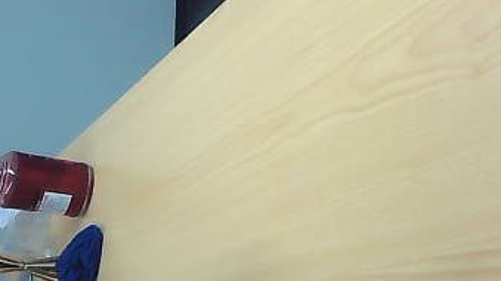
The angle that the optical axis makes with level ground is 30°.
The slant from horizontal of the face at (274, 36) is 0°.
